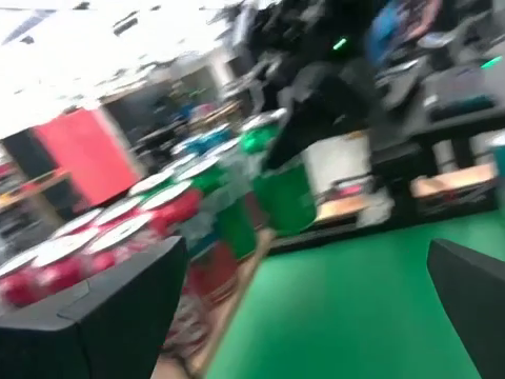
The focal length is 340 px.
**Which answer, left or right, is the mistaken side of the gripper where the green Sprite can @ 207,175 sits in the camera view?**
Right.

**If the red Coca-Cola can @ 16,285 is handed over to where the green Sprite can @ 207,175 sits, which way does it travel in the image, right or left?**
Right.

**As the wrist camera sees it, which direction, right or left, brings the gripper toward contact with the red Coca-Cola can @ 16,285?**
Left.

